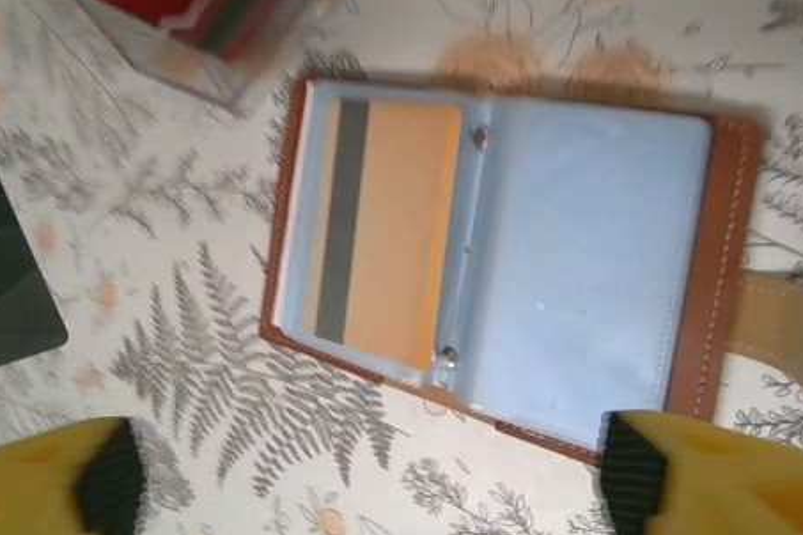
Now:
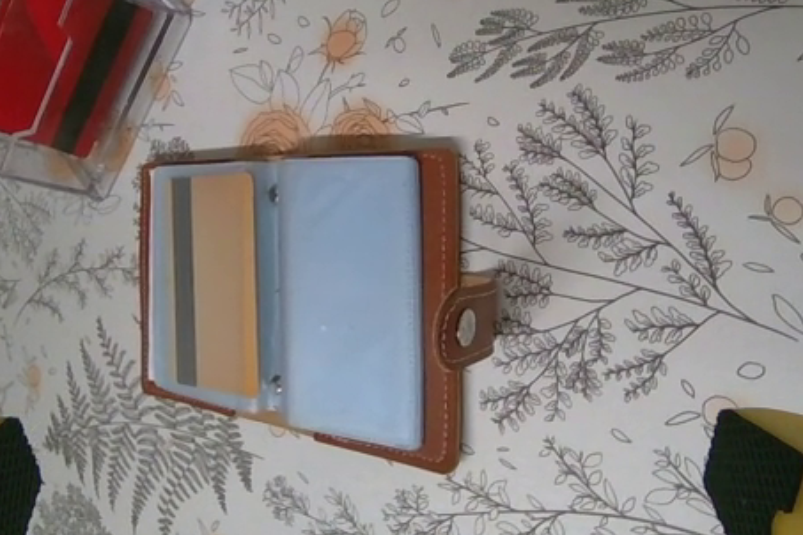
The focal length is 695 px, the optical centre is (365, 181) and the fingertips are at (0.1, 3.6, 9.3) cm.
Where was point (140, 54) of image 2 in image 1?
out of view
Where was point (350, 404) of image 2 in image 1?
[559, 400]
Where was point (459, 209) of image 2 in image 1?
[752, 193]
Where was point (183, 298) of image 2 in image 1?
[337, 240]
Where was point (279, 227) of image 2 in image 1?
[485, 177]
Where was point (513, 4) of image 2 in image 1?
out of view
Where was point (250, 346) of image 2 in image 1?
[429, 311]
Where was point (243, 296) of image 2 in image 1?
[425, 251]
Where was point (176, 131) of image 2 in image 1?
[342, 43]
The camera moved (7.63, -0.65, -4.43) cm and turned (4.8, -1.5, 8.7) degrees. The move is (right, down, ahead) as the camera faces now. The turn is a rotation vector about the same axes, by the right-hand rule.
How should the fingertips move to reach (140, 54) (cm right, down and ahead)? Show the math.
Same point in image 1: out of view, so can't triangulate
Estimated depth ≈ 31.1 cm
Right of the camera = (x - centre x) × depth / focal length = (140 - 365) × 31.1 / 695 = -10.1 cm
Down from the camera = (y - centre y) × depth / focal length = (54 - 181) × 31.1 / 695 = -5.7 cm
From the fingertips = (right, down, depth) - fingertips = (-10.1, -5.7, 31.1) - (0.1, 3.6, 9.3) = (-10.2, -9.3, 21.8) cm
Between the fingers? no
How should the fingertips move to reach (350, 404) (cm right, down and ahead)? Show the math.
Same point in image 1: (559, 400)
Lens distortion: small
Corrected for the turn = (559, 400) rotated by (-4.8, 1.5, -8.7) degrees = (621, 433)
Shift in x = 621 - 350 = 271 px
Pixels from centre = 621 - 365 = 256 px
Depth = (focal length × move right - pixels from centre × move ahead) / shift = (695 × 7.63 - 256 × (-4.43)) / 271 = (5302.85 - (-1134.08)) / 271 = 6436.93 / 271 = 23.8 cm
Right of the camera = (x - centre x) × depth / focal length = (350 - 365) × 23.8 / 695 = -0.5 cm
Down from the camera = (y - centre y) × depth / focal length = (404 - 181) × 23.8 / 695 = 7.6 cm
From the fingertips = (right, down, depth) - fingertips = (-0.5, 7.6, 23.8) - (0.1, 3.6, 9.3) = (-0.6, 4.0, 14.5) cm
Between the fingers? no
